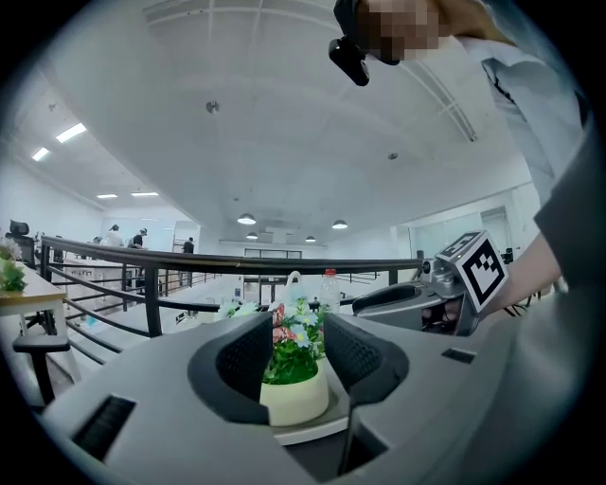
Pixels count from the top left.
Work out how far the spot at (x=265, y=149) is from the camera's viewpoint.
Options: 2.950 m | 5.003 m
2.950 m

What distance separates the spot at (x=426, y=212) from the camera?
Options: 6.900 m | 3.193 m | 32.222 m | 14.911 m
3.193 m

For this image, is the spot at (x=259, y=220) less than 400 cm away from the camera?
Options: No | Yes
No

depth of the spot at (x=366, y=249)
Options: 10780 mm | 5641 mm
5641 mm

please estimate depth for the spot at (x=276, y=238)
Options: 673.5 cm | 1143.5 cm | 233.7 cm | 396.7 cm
673.5 cm

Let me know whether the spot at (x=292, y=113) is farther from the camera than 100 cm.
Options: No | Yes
Yes

